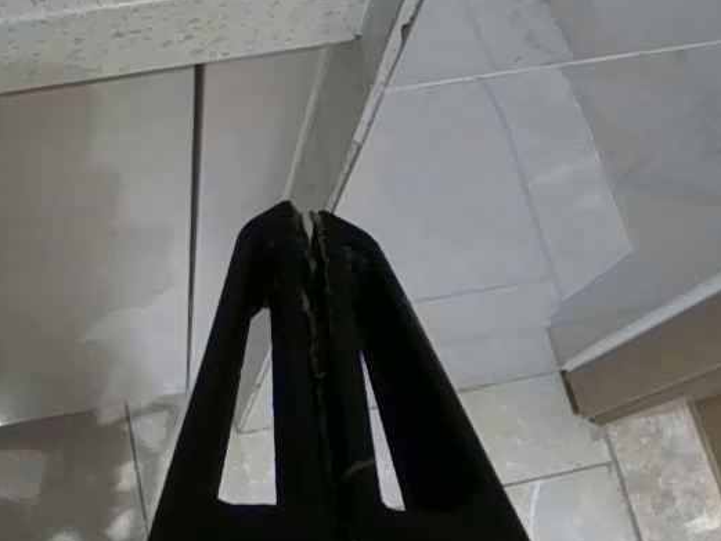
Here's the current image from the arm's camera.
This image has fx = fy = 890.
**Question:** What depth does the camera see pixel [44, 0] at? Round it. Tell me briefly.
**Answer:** Roughly 0.28 m.

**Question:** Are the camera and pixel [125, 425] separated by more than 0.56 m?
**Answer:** yes

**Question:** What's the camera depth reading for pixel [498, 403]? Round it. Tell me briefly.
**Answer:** Close to 1.08 m.

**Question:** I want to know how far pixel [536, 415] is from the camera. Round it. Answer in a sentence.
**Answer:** It's about 1.08 m away.

